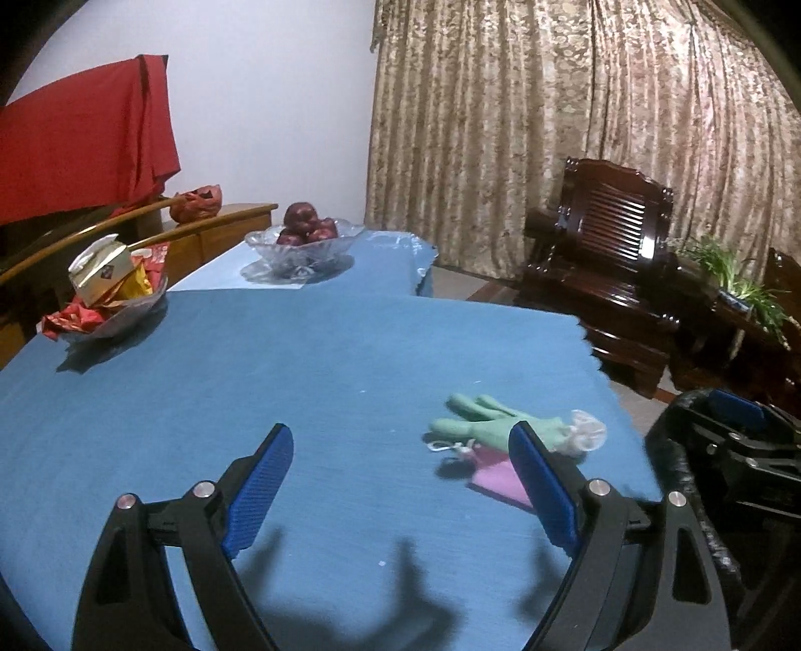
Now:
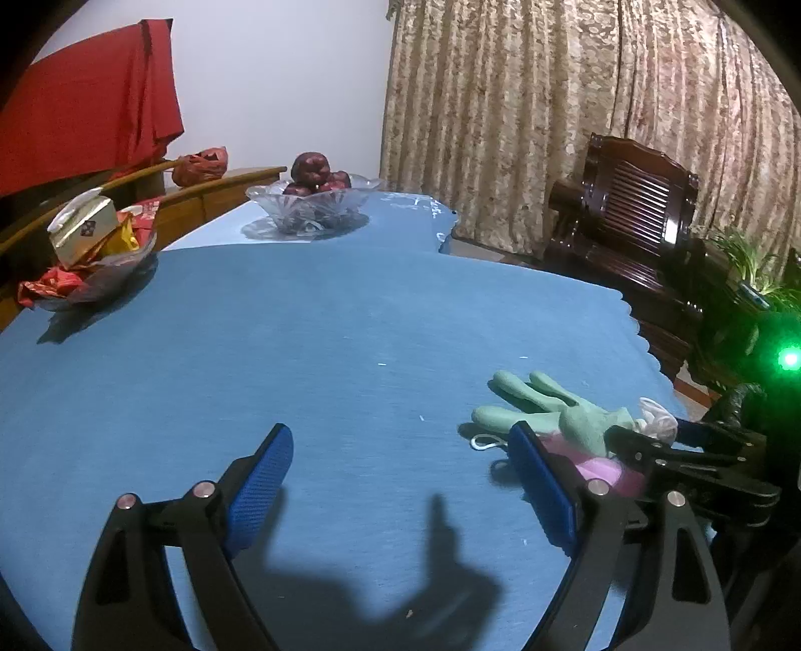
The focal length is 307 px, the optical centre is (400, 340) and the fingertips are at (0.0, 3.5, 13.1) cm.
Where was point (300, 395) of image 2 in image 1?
[291, 417]
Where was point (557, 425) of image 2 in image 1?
[497, 430]
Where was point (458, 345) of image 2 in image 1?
[422, 374]
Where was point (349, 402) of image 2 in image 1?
[333, 420]
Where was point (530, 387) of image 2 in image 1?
[477, 404]
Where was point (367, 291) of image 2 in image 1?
[348, 332]
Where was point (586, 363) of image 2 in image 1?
[529, 383]
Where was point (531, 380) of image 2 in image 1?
[478, 400]
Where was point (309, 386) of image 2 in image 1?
[302, 409]
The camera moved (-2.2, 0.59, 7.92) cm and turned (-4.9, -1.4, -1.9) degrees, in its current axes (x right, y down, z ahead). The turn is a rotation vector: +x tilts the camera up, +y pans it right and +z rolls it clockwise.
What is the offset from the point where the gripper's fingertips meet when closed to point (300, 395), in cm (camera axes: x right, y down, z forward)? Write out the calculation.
Match in image 1: (291, 417)
Lens distortion: too large to triangulate
Estimated depth ≈ 21.8 cm
Right of the camera ≈ -7.5 cm
Down from the camera ≈ 4.1 cm
From the fingertips = (right, down, depth) − fingertips = (-7.5, 4.1, 21.8) − (0.0, 3.5, 13.1) = (-7.5, 0.6, 8.7) cm
Would closing now pinch that exact spot? no
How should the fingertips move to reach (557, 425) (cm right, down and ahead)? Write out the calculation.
Match in image 1: (497, 430)
Lens distortion: too large to triangulate
Estimated depth ≈ 17.1 cm
Right of the camera ≈ 10.0 cm
Down from the camera ≈ 5.4 cm
From the fingertips = (right, down, depth) − fingertips = (10.0, 5.4, 17.1) − (0.0, 3.5, 13.1) = (10.0, 1.9, 4.0) cm
Would closing now pinch that exact spot? no
